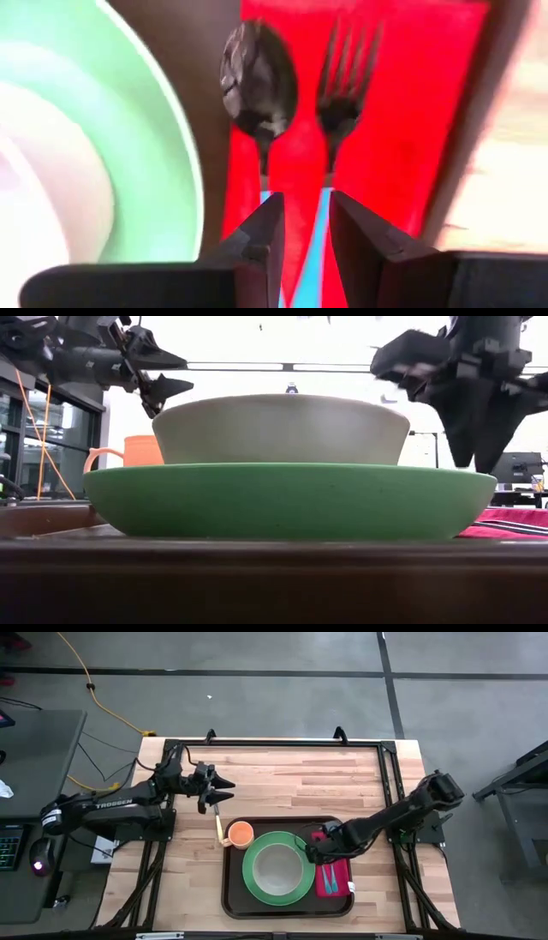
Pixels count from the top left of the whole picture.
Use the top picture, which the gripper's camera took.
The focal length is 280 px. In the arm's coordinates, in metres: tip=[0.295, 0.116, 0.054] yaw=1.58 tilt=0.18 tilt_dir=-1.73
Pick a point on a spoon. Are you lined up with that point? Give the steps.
Spoon: at (257, 77)
Going straight down, the gripper lands at: (314, 153)
Gap right in the image: about -0.029 m
Gap up in the image: about 0.044 m
Image right, in the arm's axes = (cos(yaw), sin(yaw)) = (cos(1.58), sin(1.58)) = (-0.009, 1.000)
Image up, in the arm's axes = (-sin(yaw), cos(yaw)) = (-1.000, -0.009)
Move = gap right * image right + gap up * image up = -0.029 * (-0.009, 1.000) + 0.044 * (-1.000, -0.009) = (-0.044, -0.029) m
Target = tip + move = (0.295, 0.116) + (-0.044, -0.029) = (0.251, 0.087) m
Length of the move = sqrt((-0.044)^2 + (-0.029)^2) = 0.053 m
Lined up (within 0.02 m)? 0.053 >= 0.02, so no
